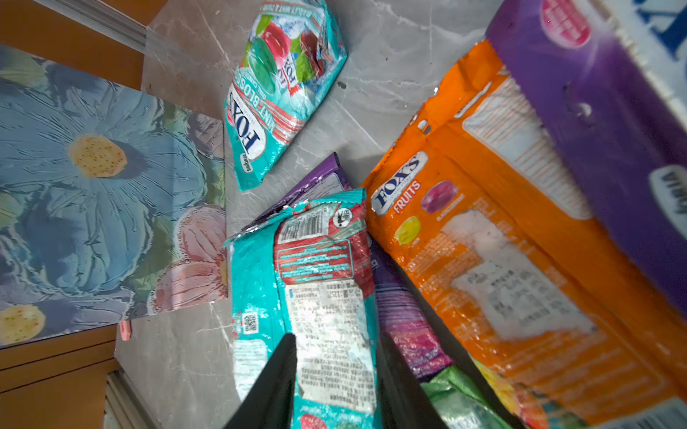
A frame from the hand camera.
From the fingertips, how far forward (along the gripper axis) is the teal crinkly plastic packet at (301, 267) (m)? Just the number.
0.047
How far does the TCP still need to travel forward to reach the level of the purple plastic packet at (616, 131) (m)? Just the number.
0.023
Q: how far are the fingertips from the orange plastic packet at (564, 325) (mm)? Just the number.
86
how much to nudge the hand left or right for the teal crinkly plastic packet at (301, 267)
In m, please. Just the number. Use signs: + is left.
0.017
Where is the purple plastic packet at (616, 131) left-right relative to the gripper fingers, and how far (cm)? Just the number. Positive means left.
-9.8
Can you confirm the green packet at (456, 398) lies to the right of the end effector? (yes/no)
Yes
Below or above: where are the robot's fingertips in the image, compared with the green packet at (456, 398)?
Above
